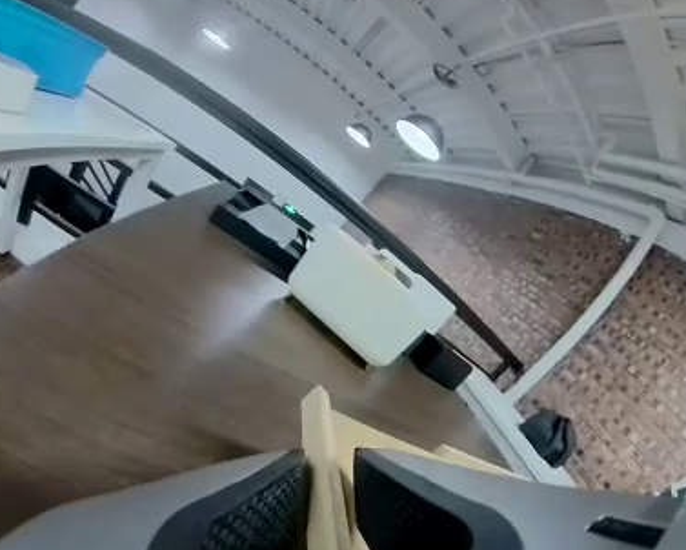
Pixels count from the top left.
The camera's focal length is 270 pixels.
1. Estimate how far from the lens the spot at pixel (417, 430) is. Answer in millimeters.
about 349 millimeters
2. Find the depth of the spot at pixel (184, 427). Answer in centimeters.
about 14 centimeters
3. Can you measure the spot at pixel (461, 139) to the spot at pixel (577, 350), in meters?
about 3.73 meters
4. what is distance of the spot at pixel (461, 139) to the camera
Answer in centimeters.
about 413 centimeters
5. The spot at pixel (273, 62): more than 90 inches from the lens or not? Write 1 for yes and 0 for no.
1
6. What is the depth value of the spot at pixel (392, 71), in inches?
about 151 inches
